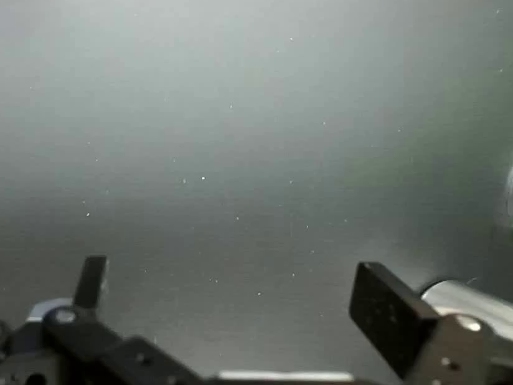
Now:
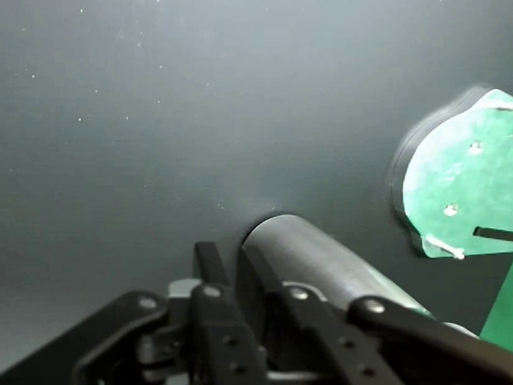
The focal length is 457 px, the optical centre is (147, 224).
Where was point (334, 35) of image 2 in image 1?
[429, 136]
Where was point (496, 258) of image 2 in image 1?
out of view
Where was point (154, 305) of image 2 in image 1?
on the gripper
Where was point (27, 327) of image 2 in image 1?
out of view
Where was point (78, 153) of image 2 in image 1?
[267, 317]
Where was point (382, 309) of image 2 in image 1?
on the gripper
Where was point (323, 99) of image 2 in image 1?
[436, 185]
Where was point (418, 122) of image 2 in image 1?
out of view
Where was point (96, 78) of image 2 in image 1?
[264, 258]
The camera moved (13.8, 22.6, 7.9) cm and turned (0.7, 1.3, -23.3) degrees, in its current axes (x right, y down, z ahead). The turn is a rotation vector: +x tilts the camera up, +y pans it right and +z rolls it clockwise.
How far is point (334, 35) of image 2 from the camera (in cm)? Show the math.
Match in image 1: (429, 136)
Lens distortion: small
Corrected for the turn = (429, 136) rotated by (-0.7, -1.3, 23.3) degrees = (425, 258)
Disparity in y = 258 - 35 = 223 px
Pixels from centre = 258 - 224 = 34 px
Depth = (focal length * move down - pixels from centre * move ahead) / disparity = (457 * 22.6 - 34 * 7.9) / 223 = (10328.2 - 268.6) / 223 = 10059.6 / 223 = 45.1 cm
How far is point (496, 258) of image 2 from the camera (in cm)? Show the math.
Match in image 1: out of view, so can't triangulate
Depth by eye: about 57.3 cm
